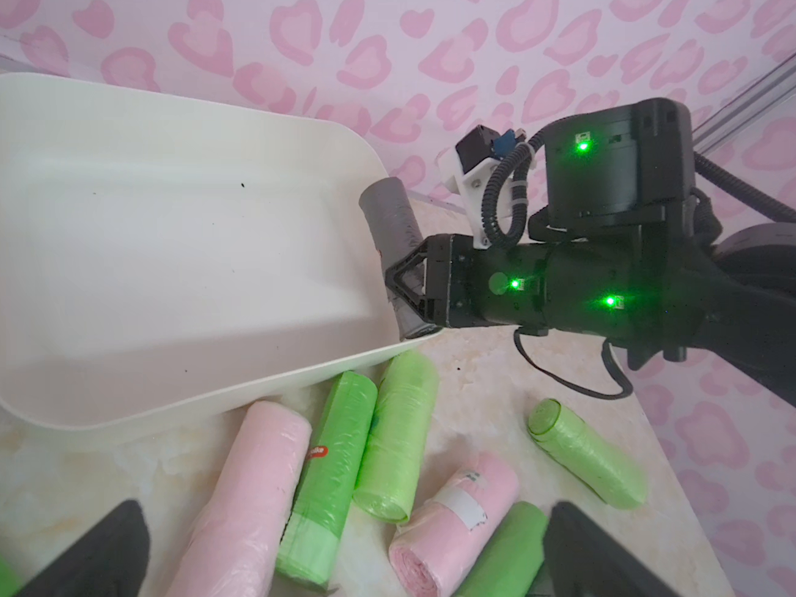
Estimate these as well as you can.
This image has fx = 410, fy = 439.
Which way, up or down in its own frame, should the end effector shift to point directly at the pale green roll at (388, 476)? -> Down.
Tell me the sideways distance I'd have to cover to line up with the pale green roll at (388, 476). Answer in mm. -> 33 millimeters right.
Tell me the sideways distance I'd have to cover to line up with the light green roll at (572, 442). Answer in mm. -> 250 millimeters right.
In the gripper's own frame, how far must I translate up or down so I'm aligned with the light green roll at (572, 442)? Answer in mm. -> 256 millimeters down.
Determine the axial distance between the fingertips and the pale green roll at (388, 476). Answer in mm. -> 158 millimeters.
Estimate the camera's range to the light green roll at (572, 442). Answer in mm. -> 451 millimeters.
